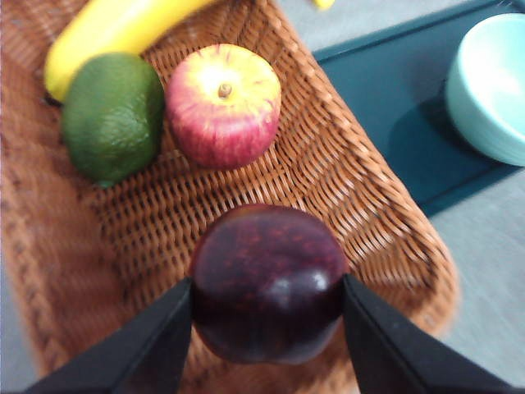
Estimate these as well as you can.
the red-and-yellow apple real width ... 6.4 centimetres
the green fruit depth from viewpoint ... 20.9 centimetres
wicker basket in frame ... true
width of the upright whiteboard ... not found
